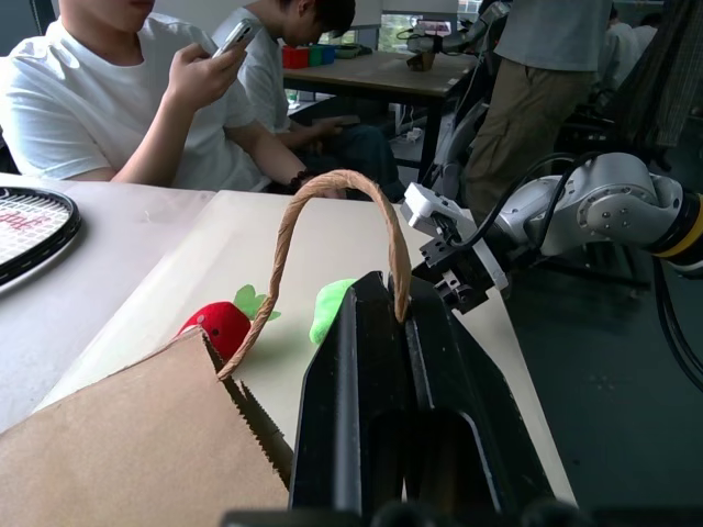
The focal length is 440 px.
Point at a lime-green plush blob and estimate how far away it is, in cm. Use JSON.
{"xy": [331, 296], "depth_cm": 36.5}
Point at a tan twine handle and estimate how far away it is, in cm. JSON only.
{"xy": [399, 251], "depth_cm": 7.9}
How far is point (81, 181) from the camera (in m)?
0.704
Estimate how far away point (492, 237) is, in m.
0.350
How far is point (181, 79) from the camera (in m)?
0.700
